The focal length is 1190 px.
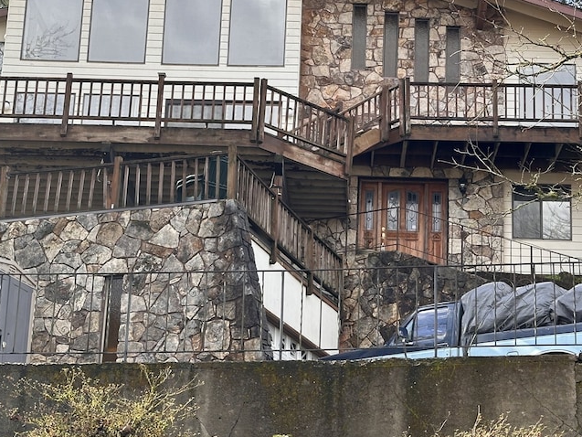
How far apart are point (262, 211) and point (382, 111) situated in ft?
17.5

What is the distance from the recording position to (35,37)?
78.8ft

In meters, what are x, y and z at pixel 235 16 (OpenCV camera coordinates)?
(-1.11, -4.02, 23.88)

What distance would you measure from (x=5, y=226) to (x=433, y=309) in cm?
770

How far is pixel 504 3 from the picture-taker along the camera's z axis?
2341 cm

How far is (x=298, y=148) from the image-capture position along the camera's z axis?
20.8m

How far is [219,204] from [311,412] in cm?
623

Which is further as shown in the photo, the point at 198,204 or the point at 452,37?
the point at 452,37

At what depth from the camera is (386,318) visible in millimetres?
19581

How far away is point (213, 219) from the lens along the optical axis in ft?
55.2

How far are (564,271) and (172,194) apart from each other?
24.6ft

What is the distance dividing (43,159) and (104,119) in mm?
1677

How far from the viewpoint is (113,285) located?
16.6 m

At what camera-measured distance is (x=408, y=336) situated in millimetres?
13240

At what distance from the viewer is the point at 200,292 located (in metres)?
16.0

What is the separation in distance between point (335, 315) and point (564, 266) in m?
5.51

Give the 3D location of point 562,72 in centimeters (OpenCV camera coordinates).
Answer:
(543, -292, 2362)

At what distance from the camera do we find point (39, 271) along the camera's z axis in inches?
683

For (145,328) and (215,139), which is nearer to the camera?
(145,328)

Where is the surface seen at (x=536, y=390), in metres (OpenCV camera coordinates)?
(2.23, 1.57, 10.76)

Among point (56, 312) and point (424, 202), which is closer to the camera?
point (56, 312)
